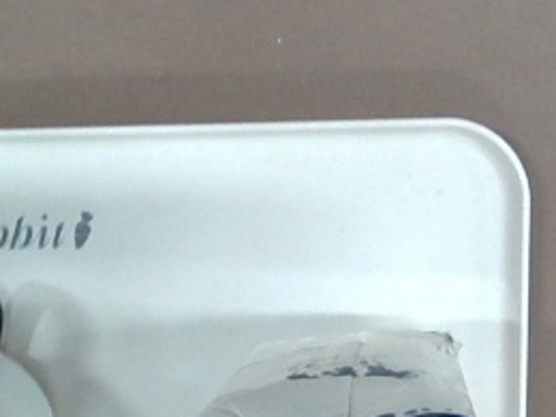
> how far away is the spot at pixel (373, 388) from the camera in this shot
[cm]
Approximately 22 cm.
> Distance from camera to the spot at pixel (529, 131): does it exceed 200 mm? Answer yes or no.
Yes.
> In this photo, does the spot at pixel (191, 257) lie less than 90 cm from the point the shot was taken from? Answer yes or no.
Yes.
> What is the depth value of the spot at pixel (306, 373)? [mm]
Approximately 243 mm.
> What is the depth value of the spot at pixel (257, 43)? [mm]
Approximately 355 mm.
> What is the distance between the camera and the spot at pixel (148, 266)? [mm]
Approximately 371 mm.
